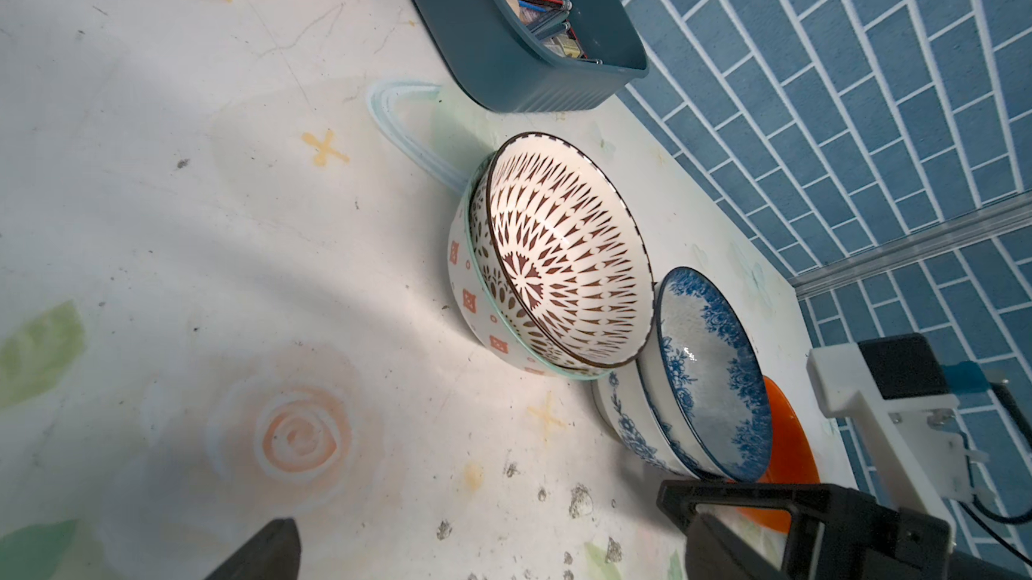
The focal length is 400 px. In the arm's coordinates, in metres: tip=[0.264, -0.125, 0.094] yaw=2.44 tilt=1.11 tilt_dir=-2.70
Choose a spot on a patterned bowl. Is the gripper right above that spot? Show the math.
Patterned bowl: at (700, 368)
Spot straight below the gripper: (346, 521)
Offset right in the image ≈ 0.222 m
Offset up in the image ≈ 0.089 m
Image right, in the arm's axes = (cos(yaw), sin(yaw)) = (cos(2.44), sin(2.44)) = (-0.764, 0.645)
Image up, in the arm's axes = (-sin(yaw), cos(yaw)) = (-0.645, -0.764)
Move = offset right * image right + offset up * image up = 0.222 * (-0.764, 0.645) + 0.089 * (-0.645, -0.764) = (-0.227, 0.075) m
Goal = tip + move = (0.264, -0.125) + (-0.227, 0.075) = (0.037, -0.050) m
Length of the move = sqrt((-0.227)^2 + 0.075^2) = 0.239 m
Lined up (within 0.02 m)? 0.239 >= 0.02, so no
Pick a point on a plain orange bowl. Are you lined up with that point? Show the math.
Plain orange bowl: at (792, 468)
Spot straight below the gripper: (346, 521)
Offset right in the image ≈ 0.326 m
Offset up in the image ≈ 0.033 m
Image right, in the arm's axes = (cos(yaw), sin(yaw)) = (cos(2.44), sin(2.44)) = (-0.764, 0.645)
Image up, in the arm's axes = (-sin(yaw), cos(yaw)) = (-0.645, -0.764)
Move = offset right * image right + offset up * image up = 0.326 * (-0.764, 0.645) + 0.033 * (-0.645, -0.764) = (-0.270, 0.185) m
Goal = tip + move = (0.264, -0.125) + (-0.270, 0.185) = (-0.006, 0.060) m
Length of the move = sqrt((-0.270)^2 + 0.185^2) = 0.327 m
Lined up (within 0.02 m)? 0.327 >= 0.02, so no
